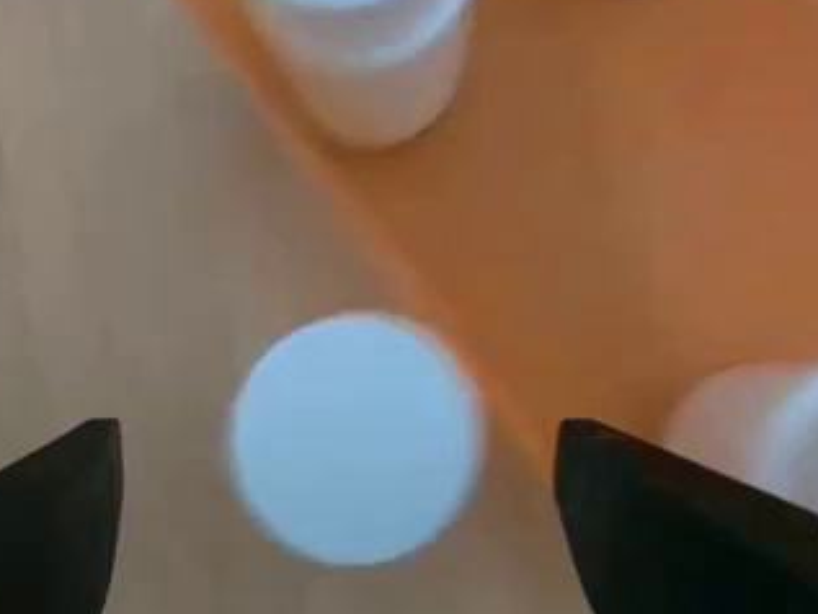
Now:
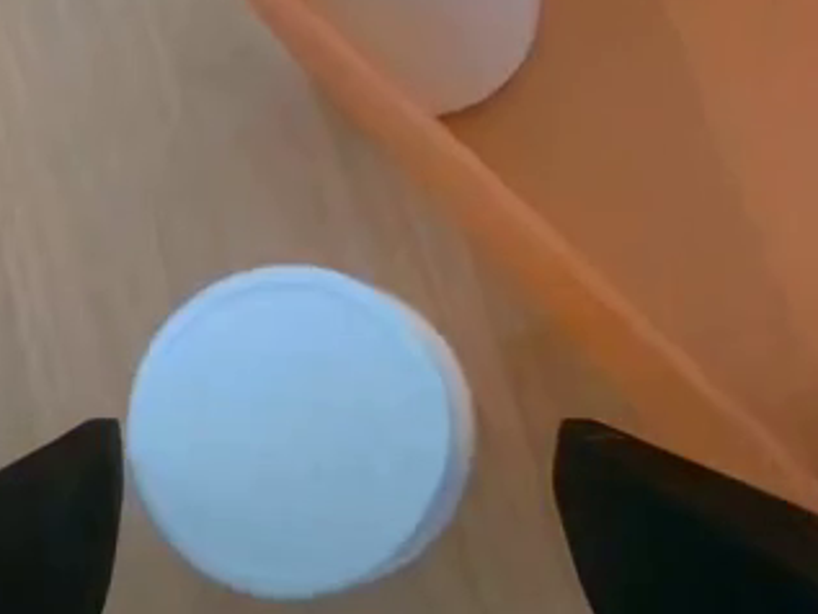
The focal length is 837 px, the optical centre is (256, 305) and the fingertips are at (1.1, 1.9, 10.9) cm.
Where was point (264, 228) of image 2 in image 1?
[231, 235]
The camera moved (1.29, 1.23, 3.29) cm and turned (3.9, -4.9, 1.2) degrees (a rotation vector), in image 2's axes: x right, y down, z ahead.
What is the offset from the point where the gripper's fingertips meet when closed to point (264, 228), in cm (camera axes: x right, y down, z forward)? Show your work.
Same point in image 1: (231, 235)
Lens distortion: small
With the camera's turn undone = (231, 235) rotated by (-3.9, 4.9, -1.2) degrees = (302, 292)
Shift in y = 292 − 228 = 64 px
Pixels from centre = 292 − 305 = -13 px
Depth = (focal length × move down − pixels from centre × move ahead) ÷ shift = (837 × 1.23 − (-13) × 3.29) ÷ 64 = (1029.51 − (-42.77)) ÷ 64 = 1072.28 ÷ 64 = 16.8 cm
Right of the camera = (x − centre x) × depth ÷ focal length = (264 − 256) × 16.8 ÷ 837 = 0.2 cm
Down from the camera = (y − centre y) × depth ÷ focal length = (228 − 305) × 16.8 ÷ 837 = -1.5 cm
From the fingertips = (right, down, depth) − fingertips = (0.2, -1.5, 16.8) − (1.1, 1.9, 10.9) = (-0.9, -3.4, 5.9) cm
Is that point where the fingertips would close? no
